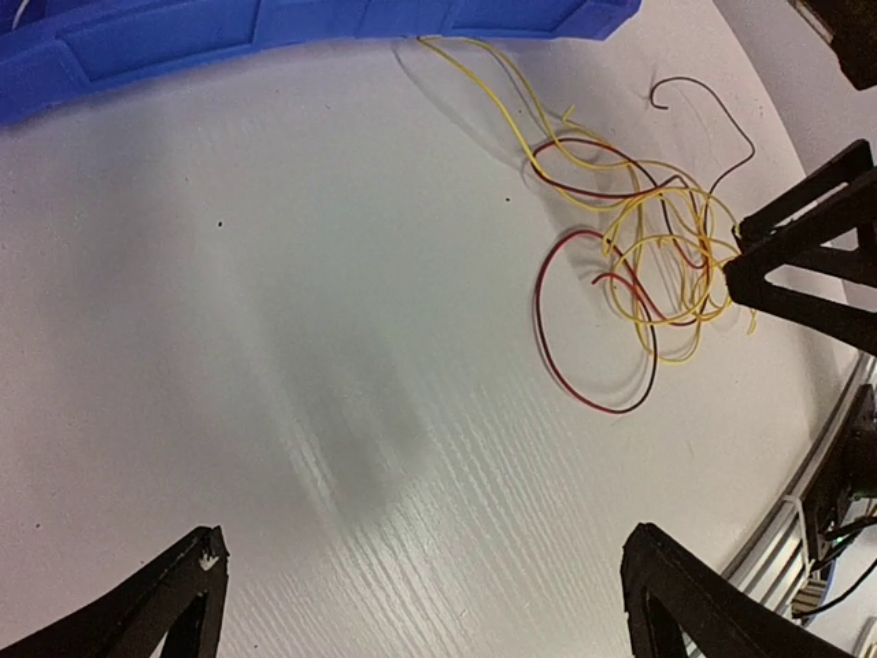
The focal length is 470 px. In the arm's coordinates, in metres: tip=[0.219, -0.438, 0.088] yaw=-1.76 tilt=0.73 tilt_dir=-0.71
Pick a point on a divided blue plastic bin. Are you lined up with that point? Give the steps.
Divided blue plastic bin: at (71, 48)
Where the gripper would land if lowered straight down: (340, 497)
Offset right in the image ≈ -0.112 m
Offset up in the image ≈ 0.144 m
Image right, in the arm's axes = (cos(yaw), sin(yaw)) = (cos(-1.76), sin(-1.76)) = (-0.188, -0.982)
Image up, in the arm's axes = (-sin(yaw), cos(yaw)) = (0.982, -0.188)
Move = offset right × image right + offset up × image up = -0.112 × (-0.188, -0.982) + 0.144 × (0.982, -0.188) = (0.162, 0.083) m
Target = tip + move = (0.219, -0.438) + (0.162, 0.083) = (0.381, -0.355) m
Distance to move = √(0.162² + 0.083²) = 0.182 m
Lined up (within 0.02 m)? 0.182 ≥ 0.02, so no
